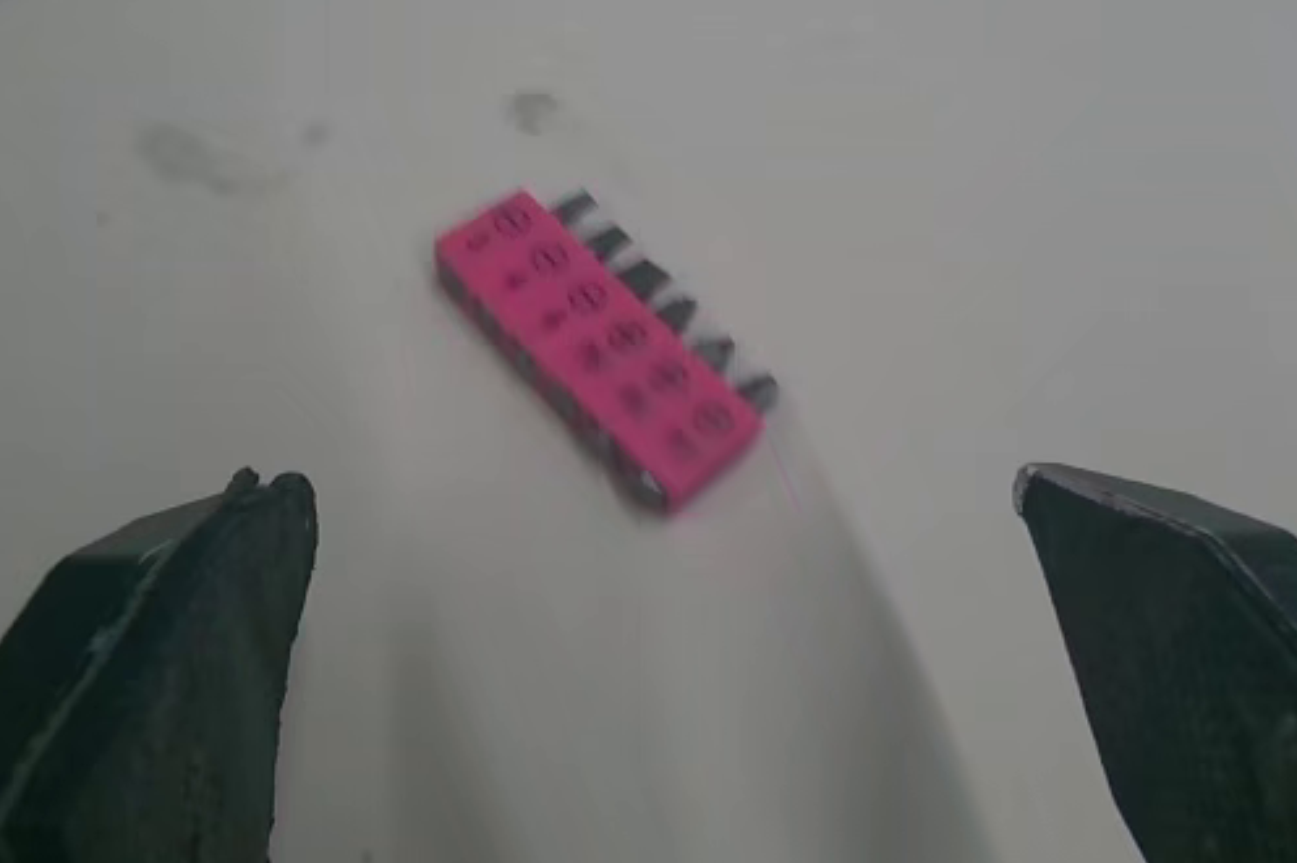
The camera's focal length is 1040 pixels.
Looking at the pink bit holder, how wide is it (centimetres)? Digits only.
2.0
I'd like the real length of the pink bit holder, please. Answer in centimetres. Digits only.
5.1
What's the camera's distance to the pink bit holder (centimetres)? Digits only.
14.0
